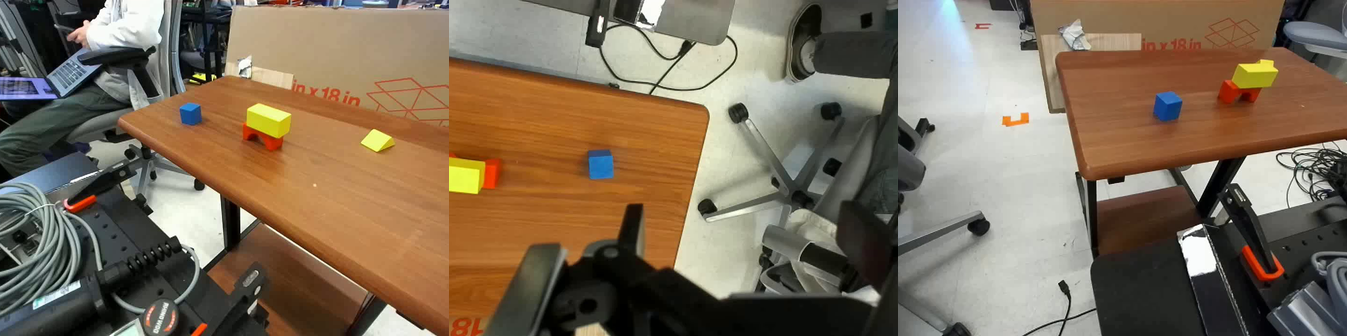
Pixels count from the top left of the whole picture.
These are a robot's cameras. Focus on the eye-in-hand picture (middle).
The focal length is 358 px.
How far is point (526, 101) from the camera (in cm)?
41.9
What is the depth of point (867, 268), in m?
0.136
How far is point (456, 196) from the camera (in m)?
0.439
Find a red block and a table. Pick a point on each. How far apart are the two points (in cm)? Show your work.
Red block: pixel (491, 174), depth ≈ 41.7 cm
Table: pixel (540, 219), depth ≈ 47.9 cm
Offset across the image ≈ 6.8 cm
Depth offset = 47.9 - 41.7 = 6.2 cm
Distance = √(offset across the image² + depth offset²) = √(6.8² + 6.2²) = 9.2 cm
